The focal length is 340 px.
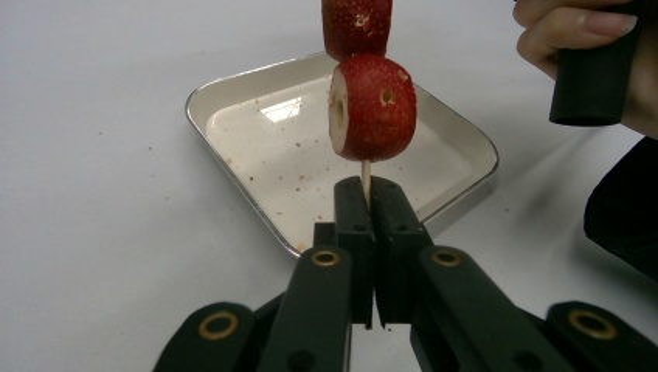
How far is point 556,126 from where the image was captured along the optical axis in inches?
10.45

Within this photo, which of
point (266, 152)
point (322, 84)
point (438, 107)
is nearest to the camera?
point (266, 152)

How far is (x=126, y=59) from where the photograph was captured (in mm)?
247

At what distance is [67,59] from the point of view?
238mm

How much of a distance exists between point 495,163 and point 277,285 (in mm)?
142

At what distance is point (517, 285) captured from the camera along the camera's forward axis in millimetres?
167

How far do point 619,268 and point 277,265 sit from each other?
18.4 cm

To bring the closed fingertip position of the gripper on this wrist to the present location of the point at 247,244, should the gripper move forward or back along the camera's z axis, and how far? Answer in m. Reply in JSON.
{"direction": "forward", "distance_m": 0.048}

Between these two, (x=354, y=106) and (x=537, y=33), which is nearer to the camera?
(x=354, y=106)

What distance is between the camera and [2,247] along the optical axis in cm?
14.5

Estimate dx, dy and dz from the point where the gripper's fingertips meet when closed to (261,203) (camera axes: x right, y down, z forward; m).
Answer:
(-0.045, 0.002, 0.062)

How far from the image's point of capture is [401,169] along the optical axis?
0.205m

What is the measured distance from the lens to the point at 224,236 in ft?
0.535

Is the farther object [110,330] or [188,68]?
[188,68]

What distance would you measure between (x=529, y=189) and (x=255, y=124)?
18.0 centimetres

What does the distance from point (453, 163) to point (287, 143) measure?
10.6cm

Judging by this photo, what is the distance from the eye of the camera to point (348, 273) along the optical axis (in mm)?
66

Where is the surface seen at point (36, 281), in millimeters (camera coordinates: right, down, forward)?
(-121, 39, 138)

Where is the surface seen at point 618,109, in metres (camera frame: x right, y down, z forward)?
(0.109, -0.029, 0.126)

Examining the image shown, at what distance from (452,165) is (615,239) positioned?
0.292 ft

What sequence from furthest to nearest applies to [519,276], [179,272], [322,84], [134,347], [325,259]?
1. [322,84]
2. [519,276]
3. [179,272]
4. [134,347]
5. [325,259]

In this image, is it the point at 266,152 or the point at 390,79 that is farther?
the point at 266,152

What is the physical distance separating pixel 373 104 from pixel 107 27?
0.291m

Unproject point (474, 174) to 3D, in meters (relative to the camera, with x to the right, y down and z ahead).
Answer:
(0.090, -0.007, 0.210)

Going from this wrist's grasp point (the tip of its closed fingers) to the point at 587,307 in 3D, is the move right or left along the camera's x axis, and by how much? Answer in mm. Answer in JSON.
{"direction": "right", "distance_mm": 35}

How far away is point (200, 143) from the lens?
0.201m

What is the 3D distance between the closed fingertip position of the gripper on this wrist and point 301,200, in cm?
7.0
